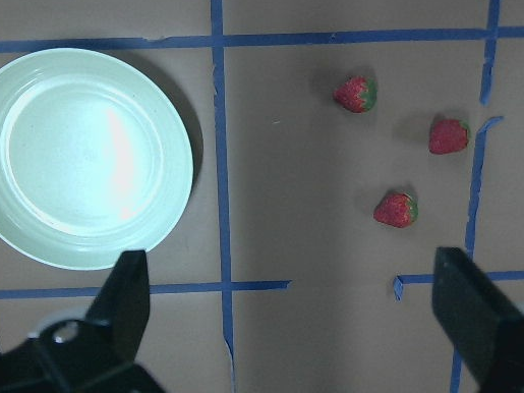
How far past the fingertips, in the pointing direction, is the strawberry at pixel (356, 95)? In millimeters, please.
Approx. 261 mm.

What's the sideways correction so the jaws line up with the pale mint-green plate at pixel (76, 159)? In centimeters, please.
18 cm left.

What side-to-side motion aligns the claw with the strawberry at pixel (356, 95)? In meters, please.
Close to 0.07 m right.

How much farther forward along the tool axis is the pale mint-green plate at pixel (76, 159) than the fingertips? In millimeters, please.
Approx. 269 mm.

